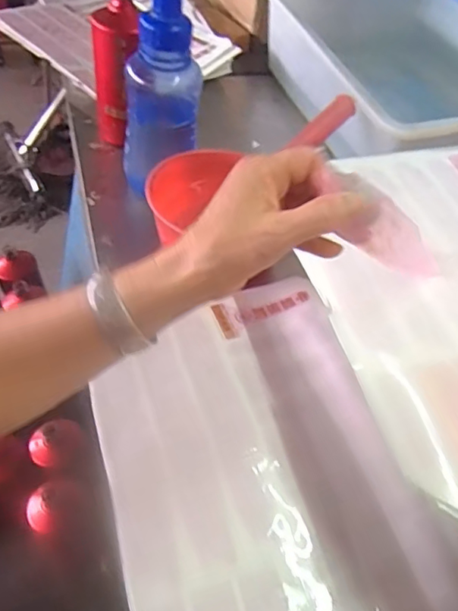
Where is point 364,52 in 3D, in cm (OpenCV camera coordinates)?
(27.3, -50.2, 104.6)

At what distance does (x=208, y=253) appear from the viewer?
29.8 cm

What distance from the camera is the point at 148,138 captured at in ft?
2.19

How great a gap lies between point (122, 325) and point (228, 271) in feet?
0.24

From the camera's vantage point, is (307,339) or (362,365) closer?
(362,365)

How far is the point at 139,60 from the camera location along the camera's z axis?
1.987 feet

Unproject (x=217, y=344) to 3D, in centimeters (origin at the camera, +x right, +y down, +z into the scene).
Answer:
(-1.0, 4.1, 55.2)

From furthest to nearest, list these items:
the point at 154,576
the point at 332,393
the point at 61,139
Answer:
the point at 61,139 → the point at 332,393 → the point at 154,576

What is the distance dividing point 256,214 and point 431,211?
335mm

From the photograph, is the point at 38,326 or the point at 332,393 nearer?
the point at 38,326

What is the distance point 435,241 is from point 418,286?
8.8 centimetres

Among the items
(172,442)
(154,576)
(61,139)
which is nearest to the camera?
(154,576)

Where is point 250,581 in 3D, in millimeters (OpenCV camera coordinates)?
(18, 210, 402)

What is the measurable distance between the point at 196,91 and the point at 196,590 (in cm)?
53.0

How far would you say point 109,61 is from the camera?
71.3 cm

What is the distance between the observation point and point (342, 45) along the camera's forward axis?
104.3cm

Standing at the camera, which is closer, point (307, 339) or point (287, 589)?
point (287, 589)

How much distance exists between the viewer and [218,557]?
41.0cm

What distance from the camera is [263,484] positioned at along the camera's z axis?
454 mm

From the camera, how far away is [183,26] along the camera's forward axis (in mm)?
579

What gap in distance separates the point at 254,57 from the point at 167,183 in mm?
588

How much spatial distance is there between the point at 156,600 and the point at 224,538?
0.216 feet

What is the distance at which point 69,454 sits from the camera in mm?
839
